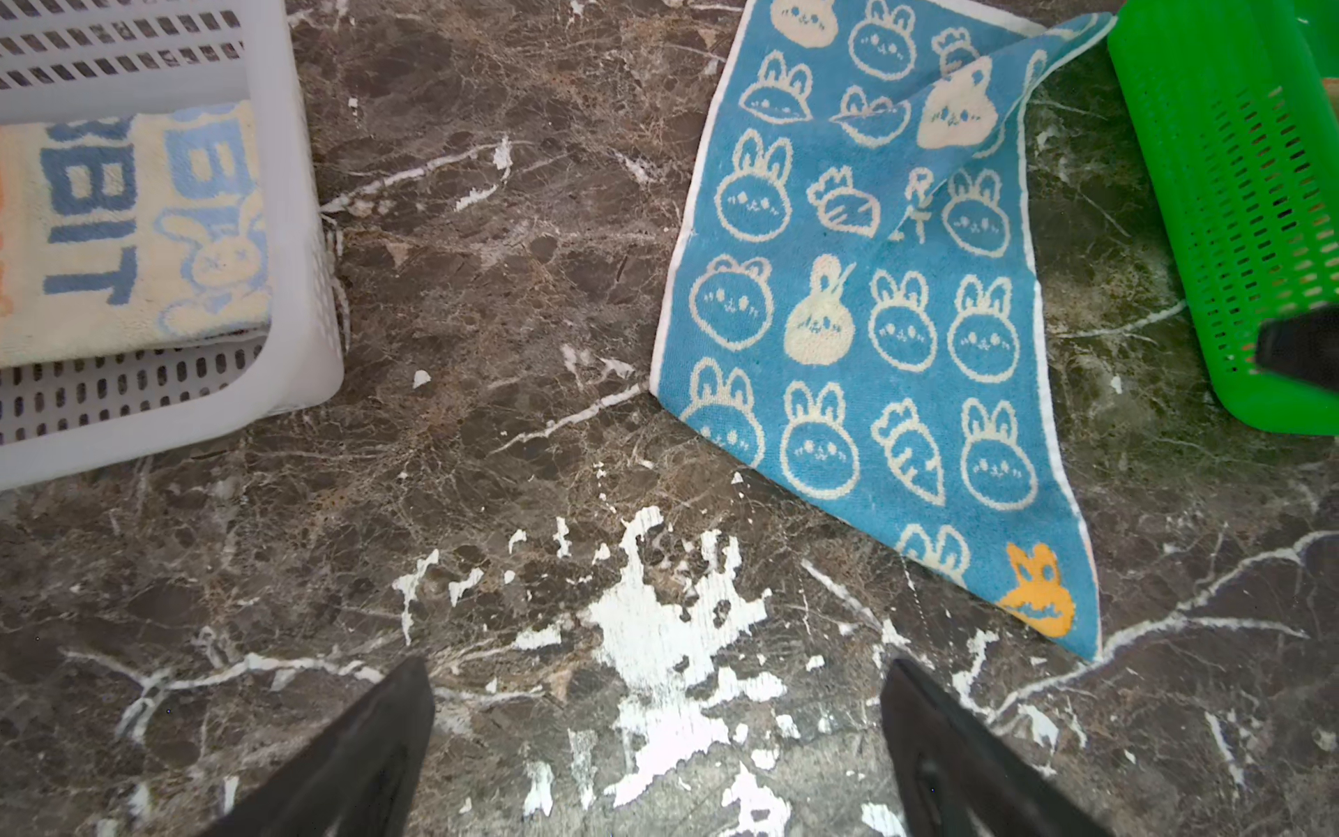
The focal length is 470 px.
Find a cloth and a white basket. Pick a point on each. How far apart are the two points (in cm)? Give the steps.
Cloth: at (848, 341), depth ≈ 29.4 cm
White basket: at (132, 56), depth ≈ 25.6 cm
Gap across the image ≈ 43.1 cm
Depth gap = 29.4 - 25.6 = 3.8 cm
Total distance = sqrt(gap across the image^2 + depth gap^2) = sqrt(43.1^2 + 3.8^2) = 43.3 cm
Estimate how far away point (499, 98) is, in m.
0.304
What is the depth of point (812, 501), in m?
0.268
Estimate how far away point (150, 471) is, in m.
0.246
